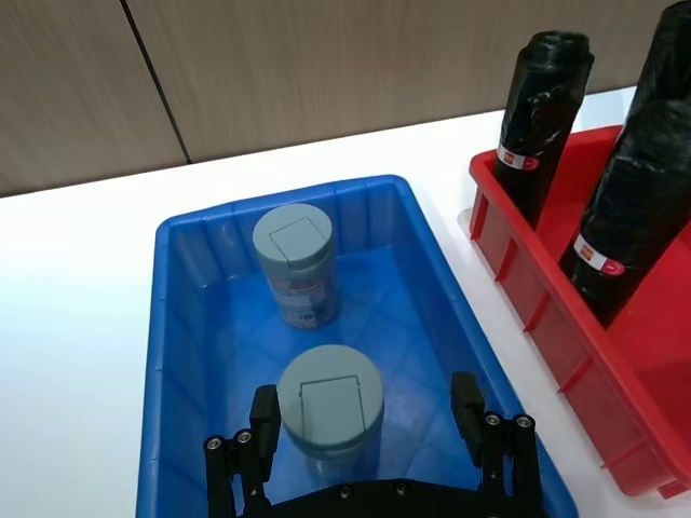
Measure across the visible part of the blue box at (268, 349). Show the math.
Actual span: about 17.0 cm
Edge pixels: (147, 363), (479, 326)
Apparent span = sqrt((479 - 147)^2 + (363 - 326)^2) = 334 px
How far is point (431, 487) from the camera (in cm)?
12.8
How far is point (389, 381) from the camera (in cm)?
27.3
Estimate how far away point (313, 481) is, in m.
0.239
